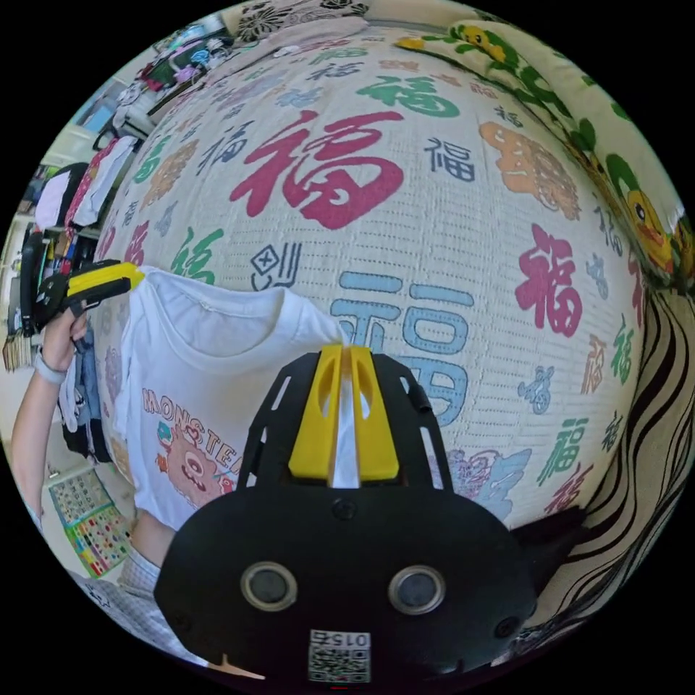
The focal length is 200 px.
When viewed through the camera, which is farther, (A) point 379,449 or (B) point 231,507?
(A) point 379,449

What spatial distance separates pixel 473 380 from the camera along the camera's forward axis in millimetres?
164

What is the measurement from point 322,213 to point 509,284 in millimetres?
190

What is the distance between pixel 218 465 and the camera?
0.214 meters

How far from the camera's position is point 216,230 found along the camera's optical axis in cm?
18.4

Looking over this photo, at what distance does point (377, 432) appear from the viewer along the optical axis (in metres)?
0.071

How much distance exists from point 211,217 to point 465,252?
0.288 meters

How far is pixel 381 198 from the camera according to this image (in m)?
0.159

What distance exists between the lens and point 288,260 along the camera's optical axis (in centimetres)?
17.5

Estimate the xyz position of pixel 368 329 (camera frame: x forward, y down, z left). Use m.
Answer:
(0.172, -0.020, -0.016)

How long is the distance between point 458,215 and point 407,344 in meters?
0.136

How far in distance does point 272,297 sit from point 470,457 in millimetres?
250

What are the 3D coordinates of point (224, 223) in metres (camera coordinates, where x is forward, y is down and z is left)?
(0.182, -0.149, 0.143)

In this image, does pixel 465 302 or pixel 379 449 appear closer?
pixel 379 449

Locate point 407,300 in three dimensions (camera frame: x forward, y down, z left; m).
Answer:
(0.166, -0.045, -0.050)

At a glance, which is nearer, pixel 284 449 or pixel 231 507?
pixel 231 507

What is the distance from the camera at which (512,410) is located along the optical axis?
161 mm

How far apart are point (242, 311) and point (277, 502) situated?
18.3 centimetres

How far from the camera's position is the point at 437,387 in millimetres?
169

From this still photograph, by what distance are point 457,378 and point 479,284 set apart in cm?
8.7

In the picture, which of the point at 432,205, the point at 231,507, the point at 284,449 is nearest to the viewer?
the point at 231,507

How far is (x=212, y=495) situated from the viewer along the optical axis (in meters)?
0.223

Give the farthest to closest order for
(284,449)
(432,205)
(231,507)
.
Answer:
(432,205) > (284,449) > (231,507)
